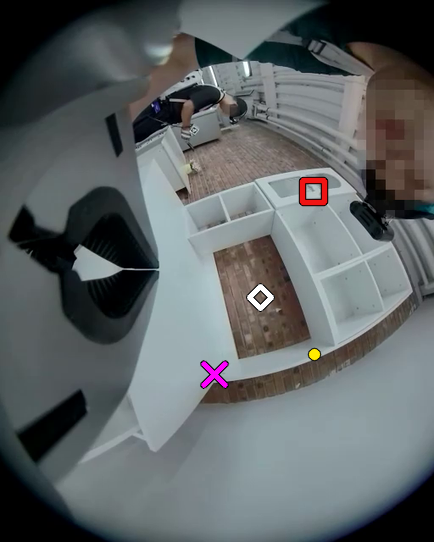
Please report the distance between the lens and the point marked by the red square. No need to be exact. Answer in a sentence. From where the picture was taken, the point marked by the red square is about 58 cm away.
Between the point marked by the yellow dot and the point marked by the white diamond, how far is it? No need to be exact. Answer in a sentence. Taking depth into account, the point marked by the white diamond and the point marked by the yellow dot are 45 cm apart.
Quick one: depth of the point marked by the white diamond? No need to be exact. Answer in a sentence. The point marked by the white diamond is at a depth of 78 cm.
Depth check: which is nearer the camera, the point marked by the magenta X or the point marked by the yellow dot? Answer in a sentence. Of the two, the point marked by the magenta X and the point marked by the yellow dot, the one nearest the camera is the point marked by the yellow dot.
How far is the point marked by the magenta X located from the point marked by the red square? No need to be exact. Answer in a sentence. The distance from the point marked by the magenta X to the point marked by the red square is 108 cm.
